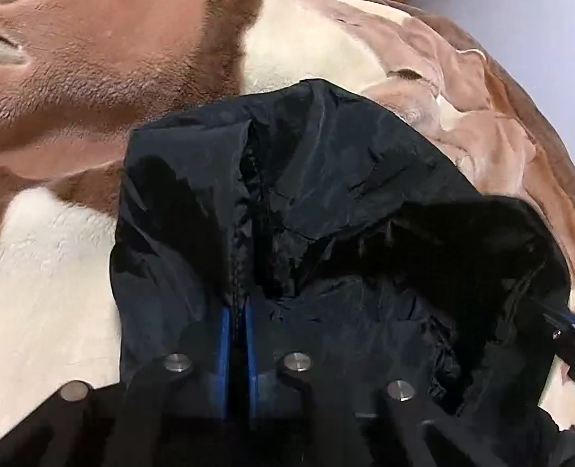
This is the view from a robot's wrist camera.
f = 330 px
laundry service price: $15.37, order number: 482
**Question:** Which sits in front relative to the camera, pixel column 180, row 18 or pixel column 184, row 396?
**Answer:** I'd say pixel column 184, row 396.

**Question:** For the log: distance between pixel column 128, row 315 and pixel column 69, row 215, in centimeters? No need to be exact.
**Answer:** That's roughly 8 centimeters.

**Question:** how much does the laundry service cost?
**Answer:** $15.37

**Question:** Work out how far pixel column 189, row 395 is from the black padded jacket at pixel column 325, row 216. In centimeters, please. No need to be exact.
**Answer:** Just about 15 centimeters.

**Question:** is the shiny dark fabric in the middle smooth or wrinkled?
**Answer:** wrinkled and bunched up

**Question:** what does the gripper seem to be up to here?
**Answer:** it seems to be handling a black garment, maybe to fold or straighten it.

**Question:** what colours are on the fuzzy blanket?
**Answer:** it's brown, tan and cream.

